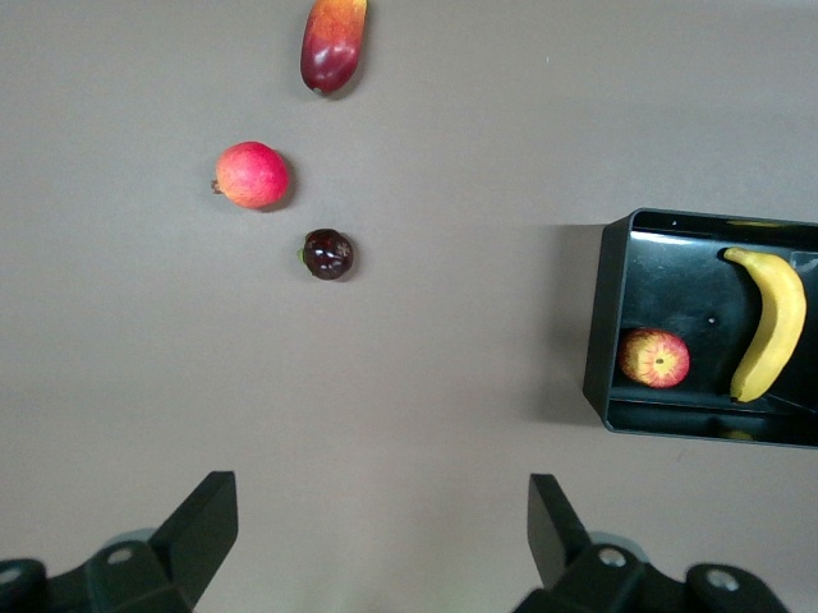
What direction, left or right, puts the gripper in line with the spot at x=329, y=253? Format: JSON
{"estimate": "left"}

What forward distance along the gripper's axis separates the fingertips from the spot at x=329, y=253 (millimeters)? Format: JSON
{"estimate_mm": 416}

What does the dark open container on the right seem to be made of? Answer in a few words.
Smooth, shiny plastic

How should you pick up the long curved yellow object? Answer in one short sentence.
Close your jaws gently across its narrow width near the middle, keeping clear of the container walls.

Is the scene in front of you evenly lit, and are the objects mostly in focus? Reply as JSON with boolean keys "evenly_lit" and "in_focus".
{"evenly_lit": true, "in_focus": true}

